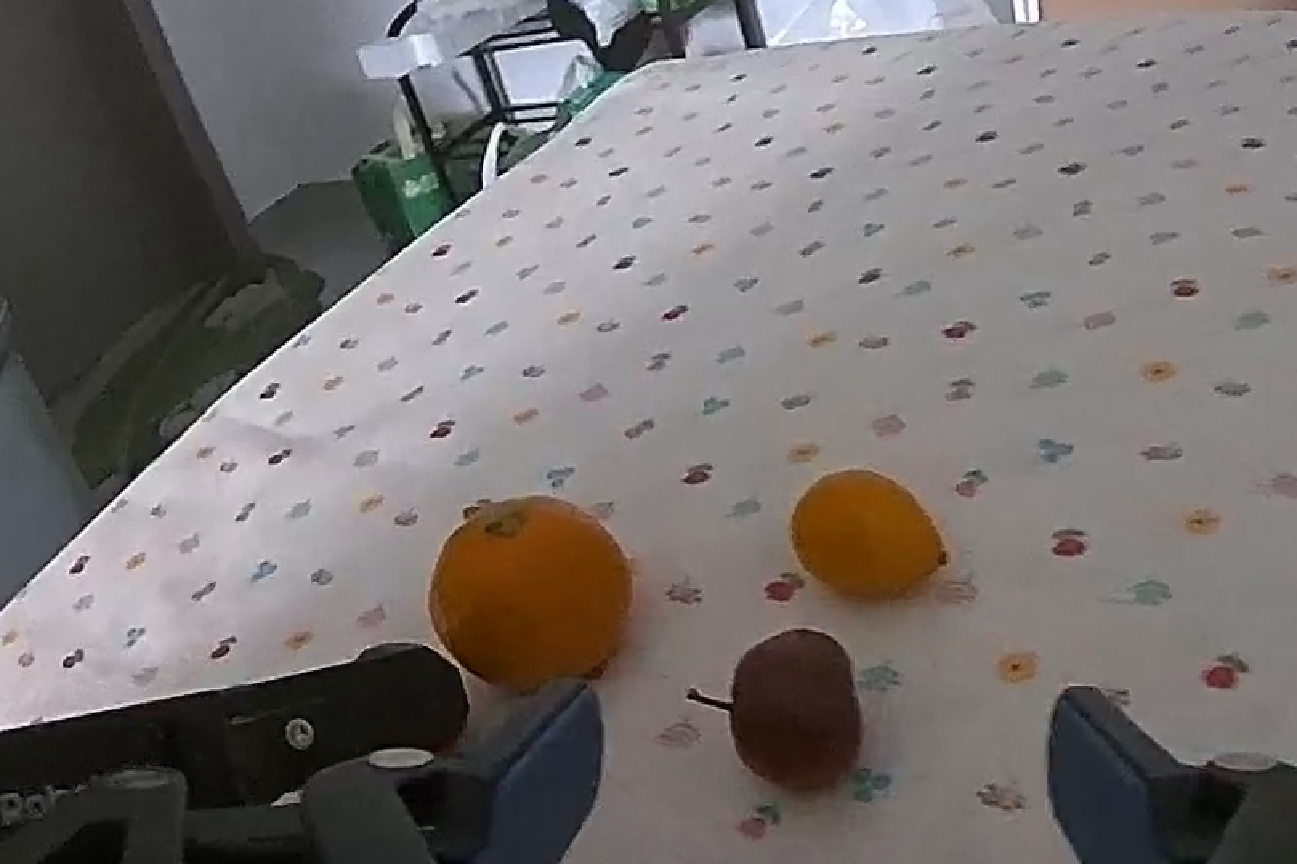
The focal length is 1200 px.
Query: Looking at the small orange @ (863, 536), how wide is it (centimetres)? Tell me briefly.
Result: Width-wise, the small orange @ (863, 536) comes in at 2.8 centimetres.
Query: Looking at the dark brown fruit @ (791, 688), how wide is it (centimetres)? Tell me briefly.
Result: Width-wise, the dark brown fruit @ (791, 688) comes in at 2.1 centimetres.
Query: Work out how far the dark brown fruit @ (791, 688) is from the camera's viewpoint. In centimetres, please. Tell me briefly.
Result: In this image, the depth of the dark brown fruit @ (791, 688) is roughly 19.0 centimetres.
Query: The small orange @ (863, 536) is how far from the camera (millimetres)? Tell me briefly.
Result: Relative to the camera, the small orange @ (863, 536) sits at a depth of 223 millimetres.
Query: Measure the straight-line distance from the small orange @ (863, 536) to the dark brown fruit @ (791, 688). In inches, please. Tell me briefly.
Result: Going straight from the small orange @ (863, 536) to the dark brown fruit @ (791, 688) covers 1.6 inches.
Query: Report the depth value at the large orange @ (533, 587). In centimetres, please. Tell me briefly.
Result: In camera coordinates, the large orange @ (533, 587) has a depth of 21.5 centimetres.
